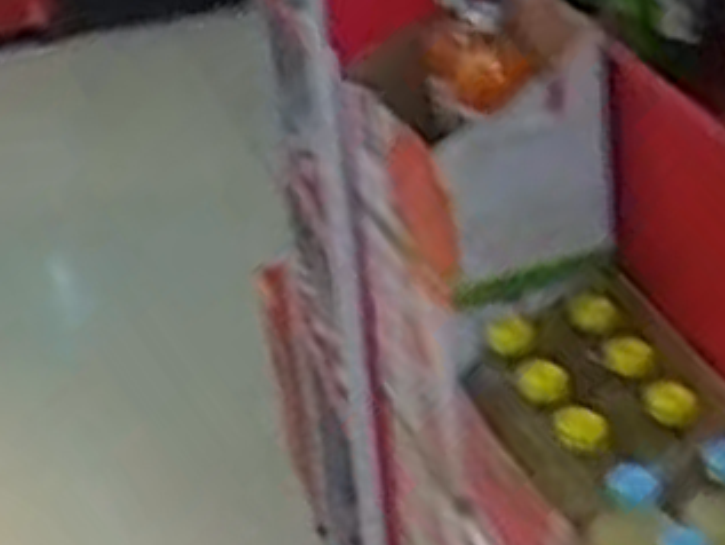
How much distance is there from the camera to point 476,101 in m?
1.72

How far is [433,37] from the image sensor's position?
1721mm

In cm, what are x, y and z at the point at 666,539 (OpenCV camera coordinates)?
(24.7, 21.6, 129.7)

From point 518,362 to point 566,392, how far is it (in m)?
0.08

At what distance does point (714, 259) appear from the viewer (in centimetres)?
138.0

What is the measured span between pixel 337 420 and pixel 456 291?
0.62m

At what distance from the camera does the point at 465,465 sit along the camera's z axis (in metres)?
1.71

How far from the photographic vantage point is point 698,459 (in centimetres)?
140.4

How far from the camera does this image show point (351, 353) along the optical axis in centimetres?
209.0

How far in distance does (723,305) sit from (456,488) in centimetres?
48.7

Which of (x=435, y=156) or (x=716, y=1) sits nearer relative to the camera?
(x=716, y=1)

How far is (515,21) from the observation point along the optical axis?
170.4cm

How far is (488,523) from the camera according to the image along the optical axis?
5.513ft

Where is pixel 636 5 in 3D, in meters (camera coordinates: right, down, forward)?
(0.274, -0.265, 1.610)

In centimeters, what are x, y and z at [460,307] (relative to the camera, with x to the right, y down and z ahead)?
(9.9, 3.6, 162.1)

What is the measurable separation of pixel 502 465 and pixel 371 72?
454 mm

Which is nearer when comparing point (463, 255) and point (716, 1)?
point (716, 1)

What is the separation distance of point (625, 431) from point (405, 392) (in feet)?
1.60

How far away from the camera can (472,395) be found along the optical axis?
1622 mm

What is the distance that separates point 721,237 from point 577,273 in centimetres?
28.3
